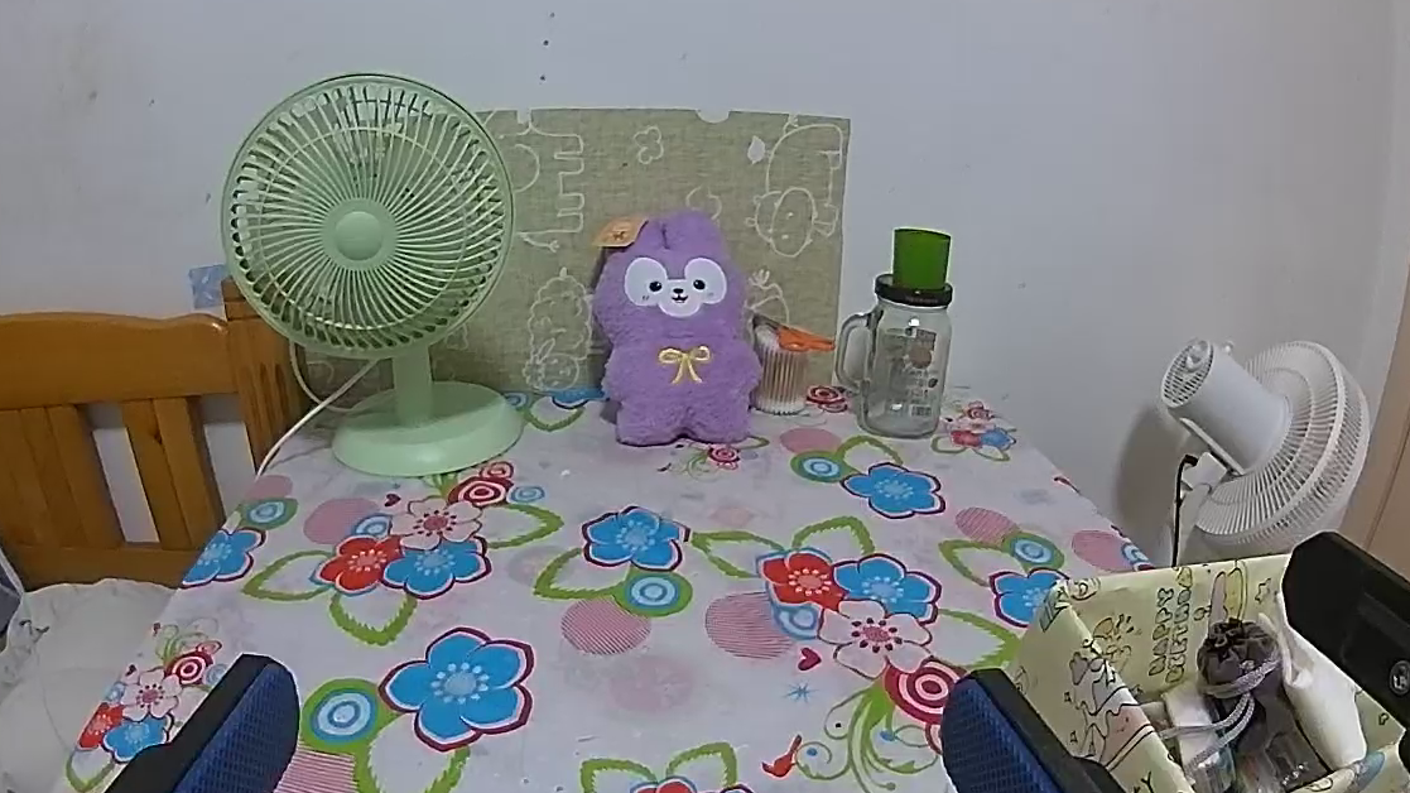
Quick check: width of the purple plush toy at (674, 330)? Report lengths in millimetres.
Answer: 130 millimetres
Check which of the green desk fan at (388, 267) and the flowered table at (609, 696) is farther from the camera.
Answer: the green desk fan
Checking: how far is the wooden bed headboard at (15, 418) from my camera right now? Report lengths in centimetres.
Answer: 73.8 centimetres
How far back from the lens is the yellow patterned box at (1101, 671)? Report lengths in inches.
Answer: 10.2 inches
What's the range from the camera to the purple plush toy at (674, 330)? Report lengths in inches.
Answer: 26.2 inches
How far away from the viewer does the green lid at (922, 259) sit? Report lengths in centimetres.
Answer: 63.1 centimetres
